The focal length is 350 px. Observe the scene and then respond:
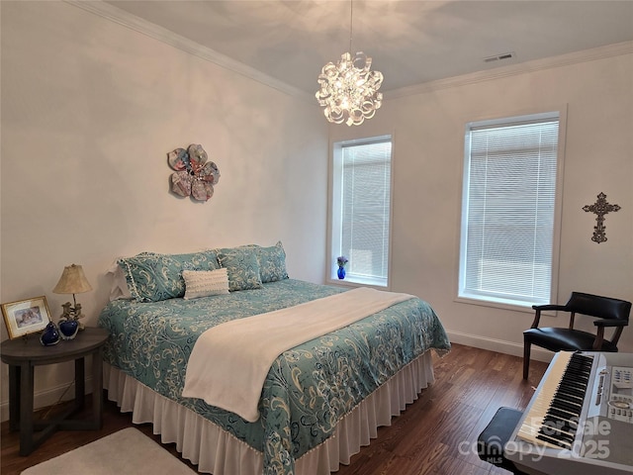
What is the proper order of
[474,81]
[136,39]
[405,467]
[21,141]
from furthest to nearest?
[474,81] > [136,39] > [21,141] > [405,467]

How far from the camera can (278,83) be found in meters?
4.26

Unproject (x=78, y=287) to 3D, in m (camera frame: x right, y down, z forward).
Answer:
(-1.63, 0.34, 2.42)

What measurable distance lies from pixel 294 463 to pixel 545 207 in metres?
3.50

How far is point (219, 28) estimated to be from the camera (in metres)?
3.09

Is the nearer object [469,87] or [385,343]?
[385,343]

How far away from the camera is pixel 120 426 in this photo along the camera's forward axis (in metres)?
2.41

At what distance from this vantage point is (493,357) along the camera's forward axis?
3.69 m

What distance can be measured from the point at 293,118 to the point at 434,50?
6.10 ft

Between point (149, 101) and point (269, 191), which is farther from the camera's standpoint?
point (269, 191)

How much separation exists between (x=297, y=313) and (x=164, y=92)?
238 centimetres

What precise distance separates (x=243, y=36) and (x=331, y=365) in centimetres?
293

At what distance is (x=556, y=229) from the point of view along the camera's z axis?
3516 mm

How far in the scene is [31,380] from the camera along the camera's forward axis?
6.81 ft

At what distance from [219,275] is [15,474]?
5.65 feet

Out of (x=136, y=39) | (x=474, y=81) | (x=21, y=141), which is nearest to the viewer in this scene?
(x=21, y=141)

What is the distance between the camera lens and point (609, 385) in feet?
4.41

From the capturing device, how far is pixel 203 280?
3.00 m

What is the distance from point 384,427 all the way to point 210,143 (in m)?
3.01

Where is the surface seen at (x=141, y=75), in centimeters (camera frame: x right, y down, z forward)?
(-152, -141, 307)

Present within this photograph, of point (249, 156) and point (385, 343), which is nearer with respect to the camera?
point (385, 343)

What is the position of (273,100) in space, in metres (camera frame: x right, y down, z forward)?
(-0.52, -1.66, 4.27)

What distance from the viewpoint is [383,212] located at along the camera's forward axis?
15.7 feet
